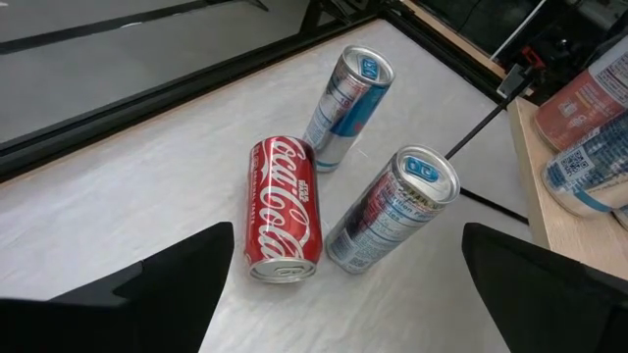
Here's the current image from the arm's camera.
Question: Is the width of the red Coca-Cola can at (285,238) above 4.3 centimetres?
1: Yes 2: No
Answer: 1: Yes

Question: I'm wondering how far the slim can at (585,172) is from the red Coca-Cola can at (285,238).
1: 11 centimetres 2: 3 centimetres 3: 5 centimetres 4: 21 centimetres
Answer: 4: 21 centimetres

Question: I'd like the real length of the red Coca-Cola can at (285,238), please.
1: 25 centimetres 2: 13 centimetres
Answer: 2: 13 centimetres

